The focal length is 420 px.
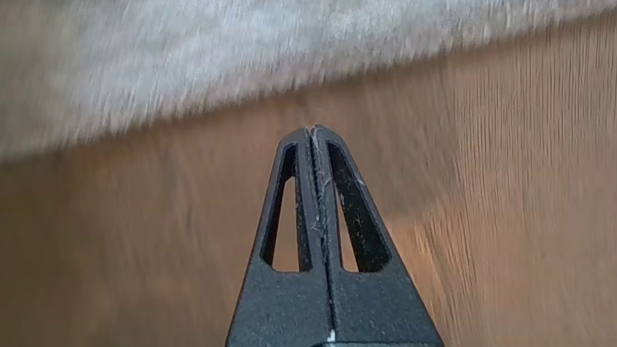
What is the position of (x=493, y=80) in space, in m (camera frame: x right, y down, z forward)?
(0.144, -0.074, 0.334)

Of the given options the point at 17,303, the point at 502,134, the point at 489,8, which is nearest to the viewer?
the point at 489,8

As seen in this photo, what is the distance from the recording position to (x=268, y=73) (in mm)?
337

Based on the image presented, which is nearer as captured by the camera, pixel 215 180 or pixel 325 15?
pixel 325 15

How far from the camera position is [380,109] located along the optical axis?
1.150ft

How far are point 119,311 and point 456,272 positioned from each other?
359 millimetres

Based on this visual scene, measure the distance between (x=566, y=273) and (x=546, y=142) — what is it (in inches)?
4.95

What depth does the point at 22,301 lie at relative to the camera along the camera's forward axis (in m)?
0.46

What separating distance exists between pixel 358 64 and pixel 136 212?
0.26 m

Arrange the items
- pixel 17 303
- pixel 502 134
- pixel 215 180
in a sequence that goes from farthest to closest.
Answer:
pixel 17 303 → pixel 215 180 → pixel 502 134

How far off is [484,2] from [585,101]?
0.371ft

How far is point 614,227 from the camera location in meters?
0.37

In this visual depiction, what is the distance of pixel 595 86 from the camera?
0.33 metres

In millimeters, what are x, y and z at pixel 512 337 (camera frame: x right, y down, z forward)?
(193, 156, 415)

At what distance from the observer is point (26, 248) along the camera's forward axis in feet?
1.42

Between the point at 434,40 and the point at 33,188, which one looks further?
the point at 33,188

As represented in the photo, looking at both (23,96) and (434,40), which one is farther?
(23,96)

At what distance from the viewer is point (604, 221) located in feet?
1.21

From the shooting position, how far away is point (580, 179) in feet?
1.17

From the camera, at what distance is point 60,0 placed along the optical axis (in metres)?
0.33

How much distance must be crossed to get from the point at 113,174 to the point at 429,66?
1.003 ft

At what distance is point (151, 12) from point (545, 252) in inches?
15.56

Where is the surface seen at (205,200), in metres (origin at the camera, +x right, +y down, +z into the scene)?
(-0.100, 0.026, 0.394)
